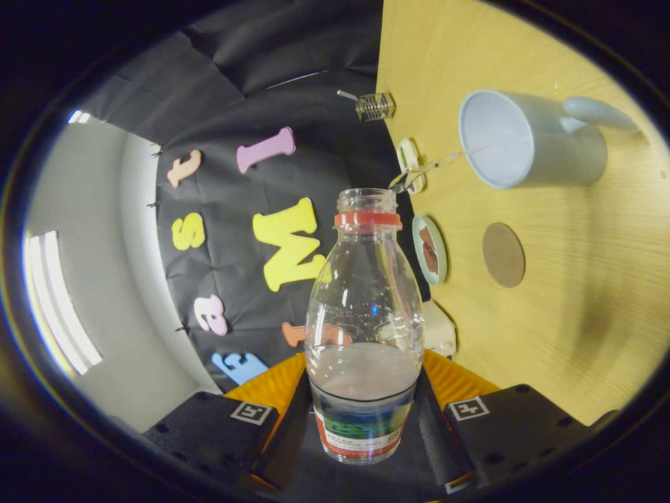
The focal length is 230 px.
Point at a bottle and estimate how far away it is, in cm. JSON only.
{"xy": [363, 314], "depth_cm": 9.2}
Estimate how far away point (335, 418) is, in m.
0.09
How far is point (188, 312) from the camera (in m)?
1.00
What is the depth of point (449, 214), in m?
0.47
